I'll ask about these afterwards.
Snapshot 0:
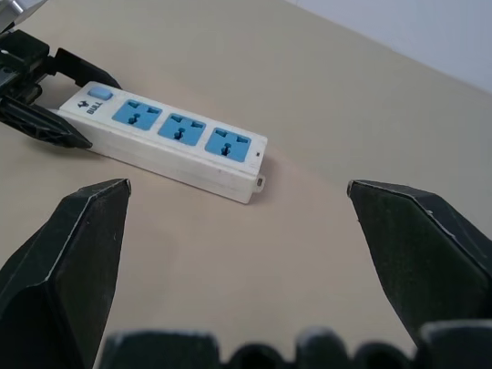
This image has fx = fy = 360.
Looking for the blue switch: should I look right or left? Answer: Left
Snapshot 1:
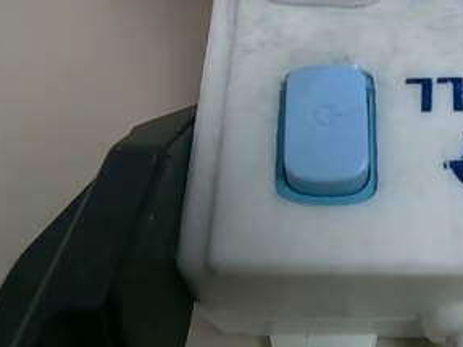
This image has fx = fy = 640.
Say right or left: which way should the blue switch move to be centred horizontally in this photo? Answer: Left
